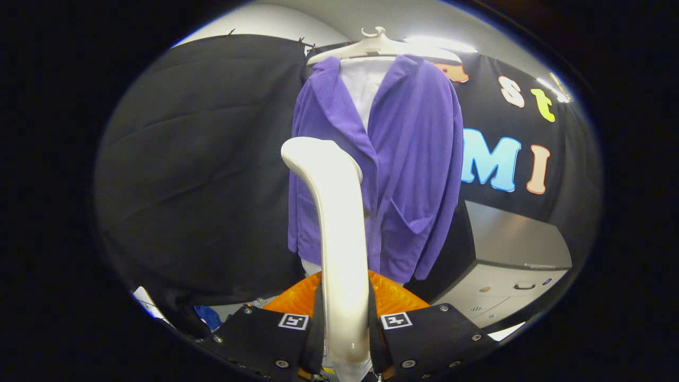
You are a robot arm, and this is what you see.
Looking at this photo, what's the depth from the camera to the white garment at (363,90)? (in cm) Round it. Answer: 28 cm
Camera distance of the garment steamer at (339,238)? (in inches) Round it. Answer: 5 in
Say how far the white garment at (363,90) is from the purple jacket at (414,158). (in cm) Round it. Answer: 19 cm
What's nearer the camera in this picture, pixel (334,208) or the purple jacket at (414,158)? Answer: pixel (334,208)
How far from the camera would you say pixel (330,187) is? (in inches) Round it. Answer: 5 in
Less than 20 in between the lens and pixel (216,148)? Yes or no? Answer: no
